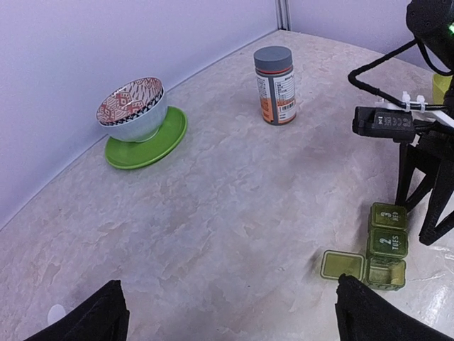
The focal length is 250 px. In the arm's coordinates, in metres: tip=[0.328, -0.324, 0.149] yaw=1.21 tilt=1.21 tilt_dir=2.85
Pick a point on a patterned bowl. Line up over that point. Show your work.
Patterned bowl: at (136, 97)
Spot straight below the gripper: (258, 330)
Gap right in the picture ≈ -0.179 m
Gap up in the picture ≈ 0.357 m
Picture right, in the arm's axes = (cos(yaw), sin(yaw)) = (cos(1.21), sin(1.21)) = (0.353, 0.936)
Picture up, in the arm's axes = (-sin(yaw), cos(yaw)) = (-0.936, 0.353)
Move = gap right × picture right + gap up × picture up = -0.179 × (0.353, 0.936) + 0.357 × (-0.936, 0.353) = (-0.397, -0.042) m
Target = tip + move = (0.328, -0.324) + (-0.397, -0.042) = (-0.069, -0.366) m
Length of the move = √((-0.397)² + (-0.042)²) = 0.399 m
Lined up already (within 0.02 m)? 0.399 ≥ 0.02, so no
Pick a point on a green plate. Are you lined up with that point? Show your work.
Green plate: at (123, 155)
Spot straight below the gripper: (258, 330)
Gap right in the picture ≈ -0.194 m
Gap up in the picture ≈ 0.255 m
Picture right, in the arm's axes = (cos(yaw), sin(yaw)) = (cos(1.21), sin(1.21)) = (0.353, 0.936)
Picture up, in the arm's axes = (-sin(yaw), cos(yaw)) = (-0.936, 0.353)
Move = gap right × picture right + gap up × picture up = -0.194 × (0.353, 0.936) + 0.255 × (-0.936, 0.353) = (-0.307, -0.092) m
Target = tip + move = (0.328, -0.324) + (-0.307, -0.092) = (0.021, -0.416) m
Length of the move = √((-0.307)² + (-0.092)²) = 0.320 m
Lined up (within 0.02 m)? 0.320 ≥ 0.02, so no
